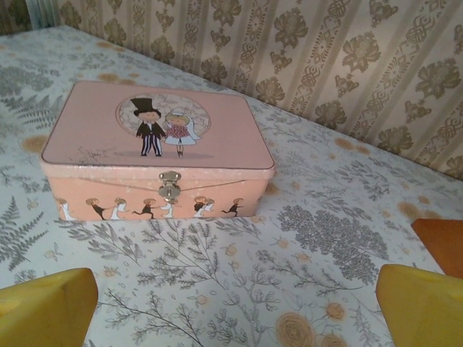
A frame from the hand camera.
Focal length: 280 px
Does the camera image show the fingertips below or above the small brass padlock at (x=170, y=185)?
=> below
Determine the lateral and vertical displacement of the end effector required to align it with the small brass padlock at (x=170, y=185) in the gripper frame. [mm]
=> left by 67, then down by 67
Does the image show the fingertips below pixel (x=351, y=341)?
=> no
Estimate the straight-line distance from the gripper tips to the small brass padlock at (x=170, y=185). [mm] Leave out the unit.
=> 219
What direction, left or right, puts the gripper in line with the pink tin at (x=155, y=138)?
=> left
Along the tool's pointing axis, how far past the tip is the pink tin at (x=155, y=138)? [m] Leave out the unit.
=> 0.238
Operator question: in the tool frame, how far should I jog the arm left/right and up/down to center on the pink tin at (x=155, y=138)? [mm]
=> left by 87, then down by 28
